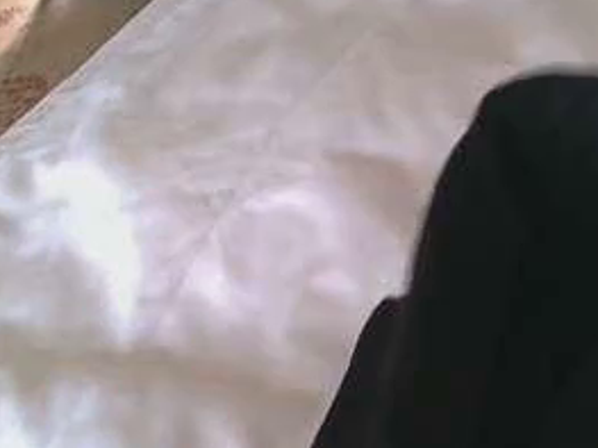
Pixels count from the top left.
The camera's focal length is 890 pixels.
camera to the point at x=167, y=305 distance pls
42.8 cm
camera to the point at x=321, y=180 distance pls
45.5 cm
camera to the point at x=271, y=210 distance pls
45.2 cm
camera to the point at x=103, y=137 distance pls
61.0 cm
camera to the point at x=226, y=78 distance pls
60.8 cm
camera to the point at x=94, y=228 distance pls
51.5 cm
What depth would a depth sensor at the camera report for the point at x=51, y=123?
67.4 cm
